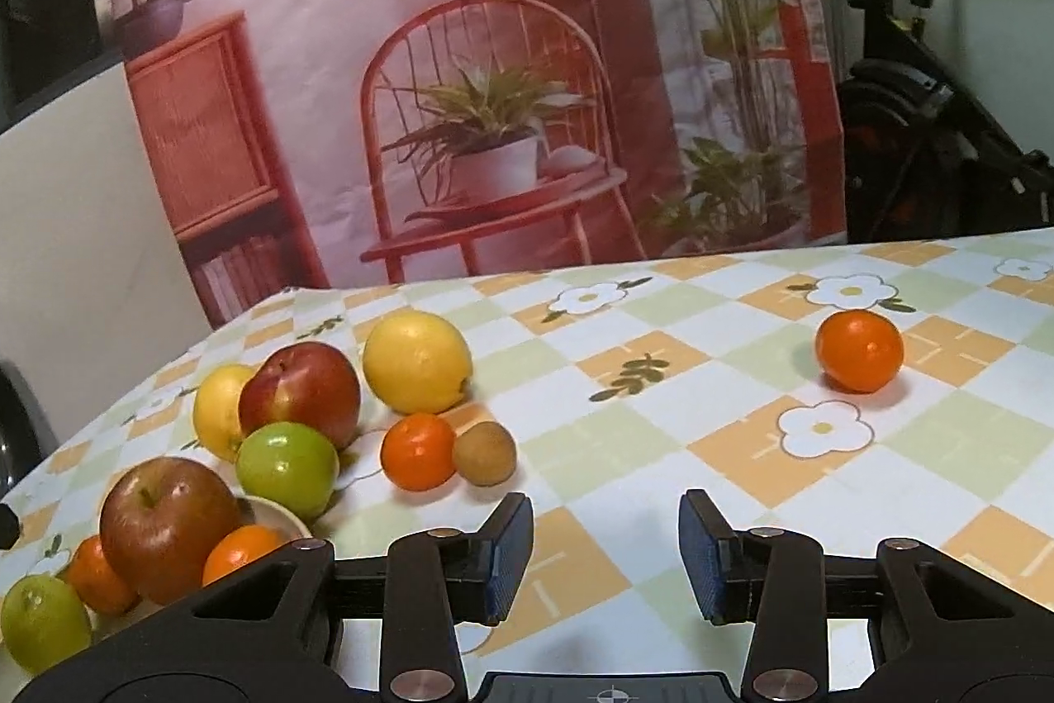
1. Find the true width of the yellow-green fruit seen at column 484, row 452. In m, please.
0.027
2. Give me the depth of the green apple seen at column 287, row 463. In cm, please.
24.0
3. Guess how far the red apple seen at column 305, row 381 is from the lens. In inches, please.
11.0
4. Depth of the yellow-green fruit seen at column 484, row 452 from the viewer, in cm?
24.8
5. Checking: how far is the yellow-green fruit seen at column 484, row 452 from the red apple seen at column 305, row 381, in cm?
10.7
